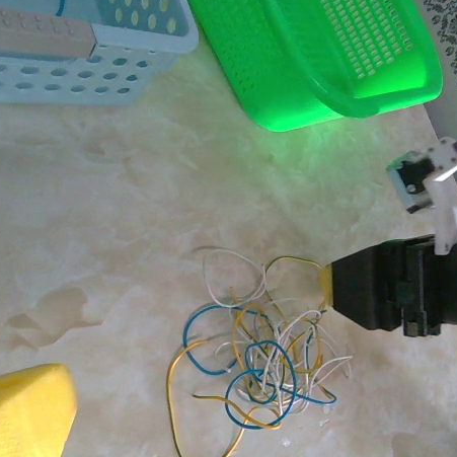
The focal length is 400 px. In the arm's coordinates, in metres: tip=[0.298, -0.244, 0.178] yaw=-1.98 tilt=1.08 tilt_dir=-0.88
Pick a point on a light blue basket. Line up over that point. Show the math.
Light blue basket: pixel (120, 76)
Where the gripper would land: (73, 410)
Error right in the image ≈ -0.025 m, ignoring height (the point only appears right of the landing spot because of the viewpoint)
Error up in the image ≈ 0.183 m
Image right, in the arm's axes = (cos(yaw), sin(yaw)) = (cos(-1.98), sin(-1.98)) = (-0.398, -0.917)
Image up, in the arm's axes = (-sin(yaw), cos(yaw)) = (0.917, -0.398)
Move = error right × image right + error up × image up = -0.025 × (-0.398, -0.917) + 0.183 × (0.917, -0.398) = (0.178, -0.050) m
New position = tip + move = (0.298, -0.244) + (0.178, -0.050) = (0.476, -0.294) m
Distance to move = √(0.178² + (-0.050)²) = 0.185 m
Lined up to begin with (within 0.02 m)? 0.185 ≥ 0.02, so no
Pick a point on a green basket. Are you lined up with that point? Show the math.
Green basket: pixel (307, 60)
Where the gripper would land: (73, 410)
Error right in the image ≈ 0.075 m
Error up in the image ≈ 0.218 m
Image right, in the arm's axes = (cos(yaw), sin(yaw)) = (cos(-1.98), sin(-1.98)) = (-0.398, -0.917)
Image up, in the arm's axes = (-sin(yaw), cos(yaw)) = (0.917, -0.398)
Move = error right × image right + error up × image up = 0.075 × (-0.398, -0.917) + 0.218 × (0.917, -0.398) = (0.170, -0.156) m
New position = tip + move = (0.298, -0.244) + (0.170, -0.156) = (0.468, -0.400) m
Distance to move = √(0.170² + (-0.156)²) = 0.231 m
Lined up (within 0.02 m)? 0.231 ≥ 0.02, so no
